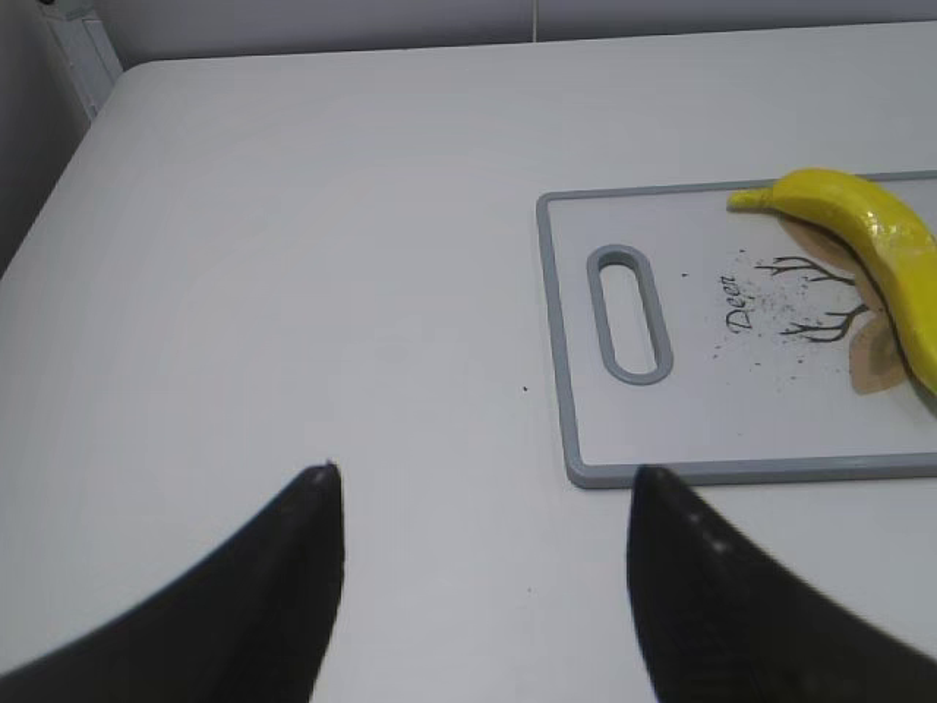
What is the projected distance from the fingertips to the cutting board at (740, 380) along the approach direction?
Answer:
roughly 262 mm
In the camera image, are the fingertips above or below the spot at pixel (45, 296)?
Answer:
below
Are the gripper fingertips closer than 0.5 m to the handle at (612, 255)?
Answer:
yes
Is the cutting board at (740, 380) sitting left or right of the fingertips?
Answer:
right
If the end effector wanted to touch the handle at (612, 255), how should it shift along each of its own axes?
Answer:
86 mm right, 45 mm down, 351 mm forward
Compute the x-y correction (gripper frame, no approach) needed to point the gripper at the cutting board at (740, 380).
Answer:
143 mm right, 92 mm down
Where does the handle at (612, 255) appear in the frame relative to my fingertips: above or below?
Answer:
above
